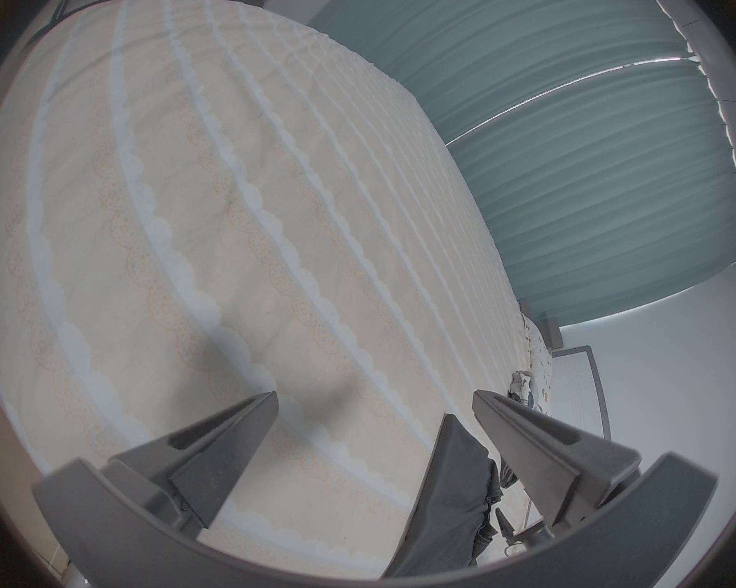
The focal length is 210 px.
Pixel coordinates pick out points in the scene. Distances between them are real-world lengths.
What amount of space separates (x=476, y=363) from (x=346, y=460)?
342 millimetres

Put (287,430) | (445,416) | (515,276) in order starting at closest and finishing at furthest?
(287,430) < (445,416) < (515,276)

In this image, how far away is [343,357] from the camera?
0.18m

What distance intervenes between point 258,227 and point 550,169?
164.2cm

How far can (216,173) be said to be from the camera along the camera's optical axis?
0.421 ft

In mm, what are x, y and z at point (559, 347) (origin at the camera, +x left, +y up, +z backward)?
(-1473, -419, -1256)

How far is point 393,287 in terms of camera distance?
0.830 feet

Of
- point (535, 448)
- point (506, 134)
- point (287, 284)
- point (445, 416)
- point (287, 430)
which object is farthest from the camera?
point (506, 134)

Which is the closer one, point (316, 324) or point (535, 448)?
point (535, 448)

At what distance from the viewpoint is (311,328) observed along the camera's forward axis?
6.36 inches

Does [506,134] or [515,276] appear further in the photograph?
[515,276]

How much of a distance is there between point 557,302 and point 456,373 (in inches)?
69.23

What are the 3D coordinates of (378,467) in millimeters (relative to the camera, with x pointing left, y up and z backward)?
(-9, -163, -166)

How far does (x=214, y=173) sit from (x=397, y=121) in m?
0.55

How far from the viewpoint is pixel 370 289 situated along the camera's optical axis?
0.728 ft

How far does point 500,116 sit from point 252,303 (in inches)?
64.19

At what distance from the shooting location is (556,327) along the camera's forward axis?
1.39 meters

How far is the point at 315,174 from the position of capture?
0.20 m

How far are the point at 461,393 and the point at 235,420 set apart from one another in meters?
0.35

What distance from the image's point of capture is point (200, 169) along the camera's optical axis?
120 mm

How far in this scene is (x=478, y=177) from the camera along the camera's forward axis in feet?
4.01

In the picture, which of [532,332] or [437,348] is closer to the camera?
[437,348]

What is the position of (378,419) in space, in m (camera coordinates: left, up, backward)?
(-0.009, -0.119, -0.183)
